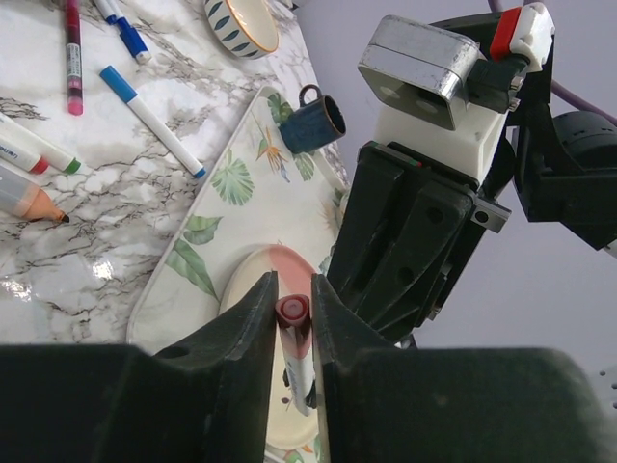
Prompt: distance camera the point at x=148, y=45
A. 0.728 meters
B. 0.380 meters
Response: B

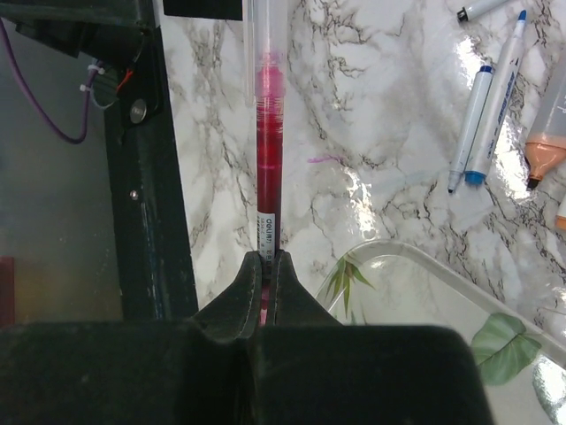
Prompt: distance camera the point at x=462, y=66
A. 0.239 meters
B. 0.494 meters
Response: A

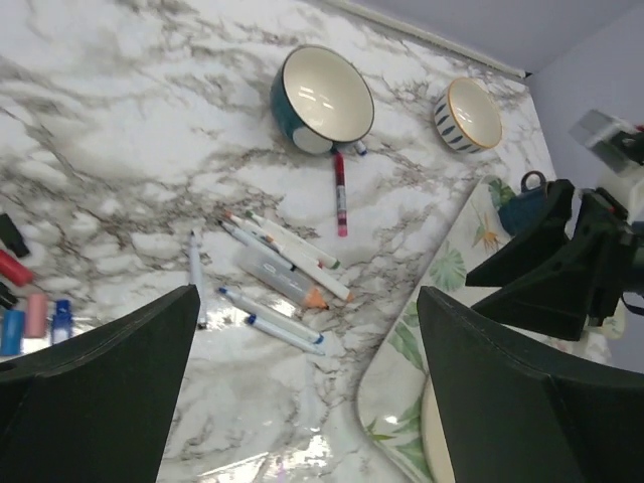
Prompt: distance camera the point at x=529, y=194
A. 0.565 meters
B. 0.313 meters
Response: A

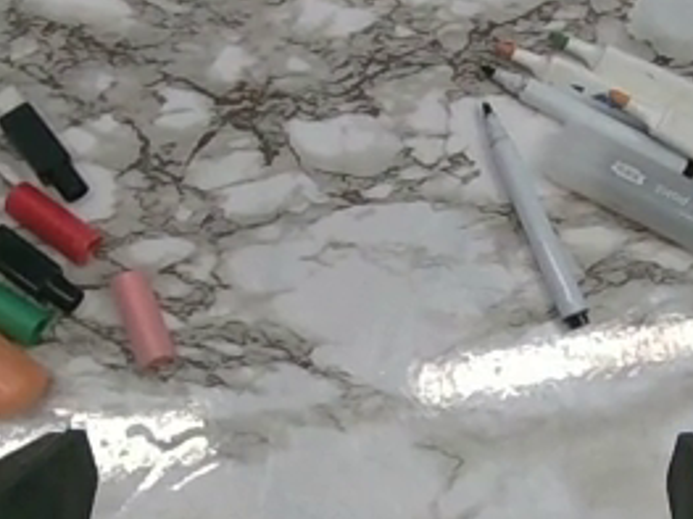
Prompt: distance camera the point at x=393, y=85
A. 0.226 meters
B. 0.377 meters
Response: B

